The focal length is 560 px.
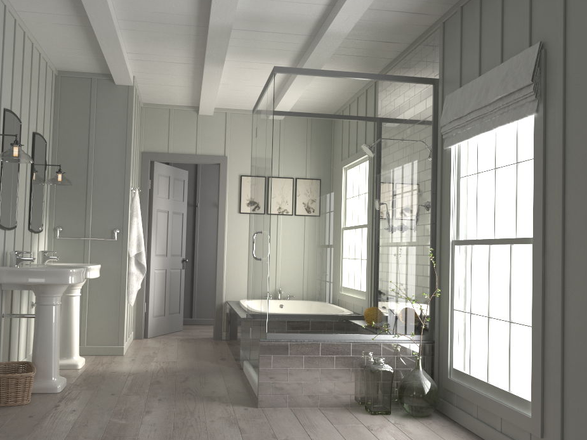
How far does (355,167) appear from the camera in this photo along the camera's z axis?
4.03m

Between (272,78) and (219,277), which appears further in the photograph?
(219,277)

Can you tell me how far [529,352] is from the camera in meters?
2.98

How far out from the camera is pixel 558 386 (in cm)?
271

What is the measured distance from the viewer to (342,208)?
3993 millimetres

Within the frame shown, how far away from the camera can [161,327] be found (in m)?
6.76

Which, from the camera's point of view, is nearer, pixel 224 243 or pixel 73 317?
pixel 73 317

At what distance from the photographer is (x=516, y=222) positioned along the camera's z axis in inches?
126

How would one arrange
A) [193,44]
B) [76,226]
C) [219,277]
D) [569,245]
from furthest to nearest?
[219,277]
[76,226]
[193,44]
[569,245]

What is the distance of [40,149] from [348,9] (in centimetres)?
294

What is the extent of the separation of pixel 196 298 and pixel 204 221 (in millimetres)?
1095

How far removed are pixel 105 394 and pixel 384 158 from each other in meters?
2.63

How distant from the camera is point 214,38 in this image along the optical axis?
4.30 metres

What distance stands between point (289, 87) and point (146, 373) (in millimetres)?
2637

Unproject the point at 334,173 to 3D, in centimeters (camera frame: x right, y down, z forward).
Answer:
(29, -33, 400)

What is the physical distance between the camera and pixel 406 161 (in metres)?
4.11

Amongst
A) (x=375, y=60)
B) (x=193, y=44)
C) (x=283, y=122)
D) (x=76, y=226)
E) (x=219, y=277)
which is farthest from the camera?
(x=219, y=277)

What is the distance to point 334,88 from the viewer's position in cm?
403

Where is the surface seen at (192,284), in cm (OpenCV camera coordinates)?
(-143, 91, 787)

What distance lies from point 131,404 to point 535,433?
8.10 feet

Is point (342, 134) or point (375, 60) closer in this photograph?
point (342, 134)

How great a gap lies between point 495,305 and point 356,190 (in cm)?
123

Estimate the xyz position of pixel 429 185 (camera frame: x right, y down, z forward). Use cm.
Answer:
(99, -25, 413)
